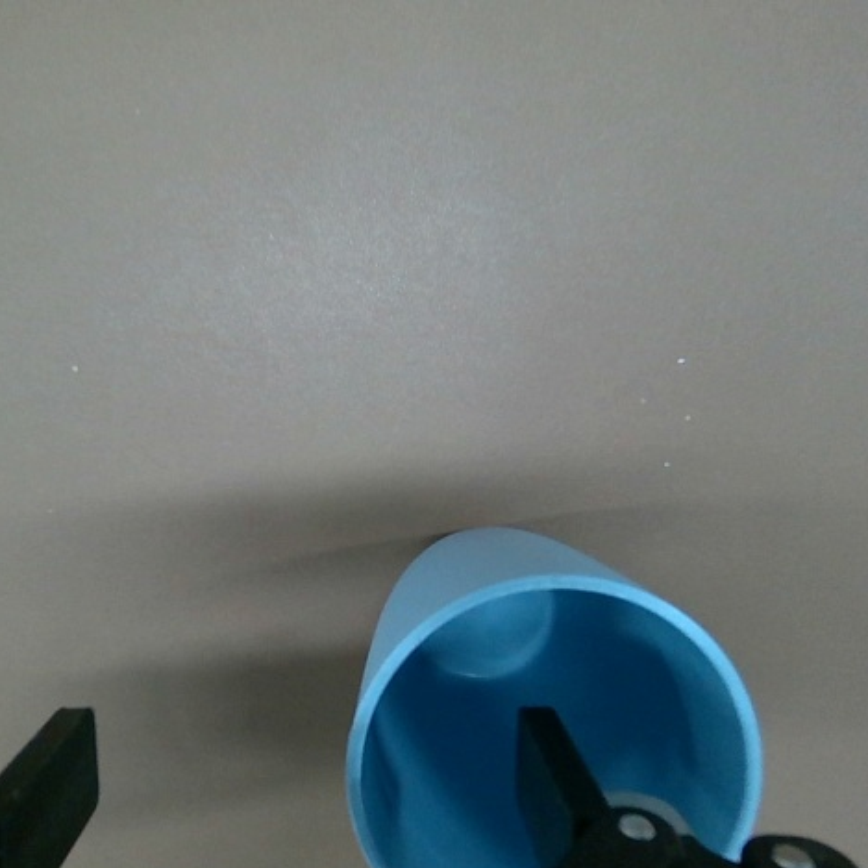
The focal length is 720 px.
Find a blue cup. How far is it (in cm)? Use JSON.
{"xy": [502, 620], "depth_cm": 23.3}
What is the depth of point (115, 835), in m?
0.250
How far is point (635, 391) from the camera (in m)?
0.226
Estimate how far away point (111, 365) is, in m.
0.229
